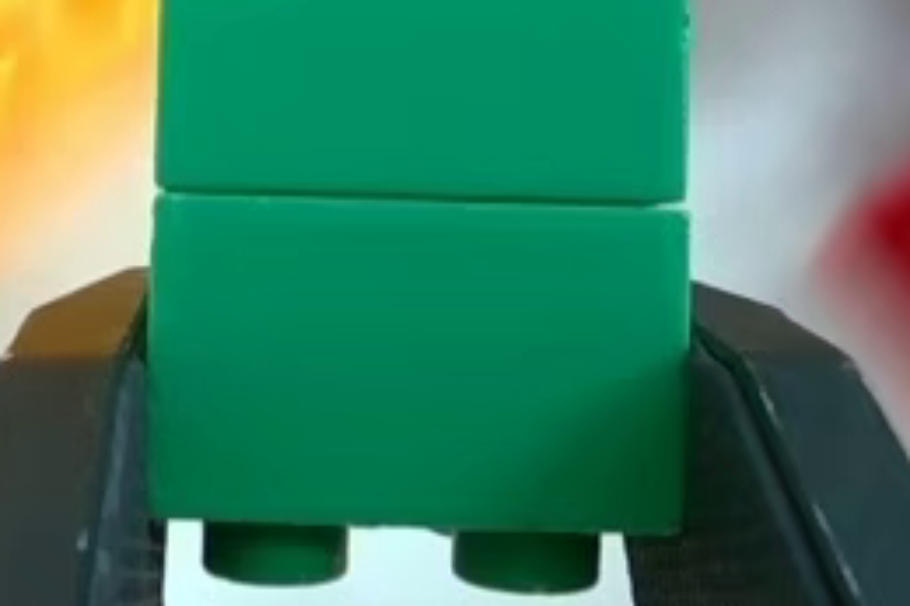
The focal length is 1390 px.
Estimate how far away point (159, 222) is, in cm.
8.5
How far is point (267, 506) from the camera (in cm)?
8.3
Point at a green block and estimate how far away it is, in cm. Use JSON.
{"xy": [372, 36], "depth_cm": 8.6}
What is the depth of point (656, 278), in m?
0.083
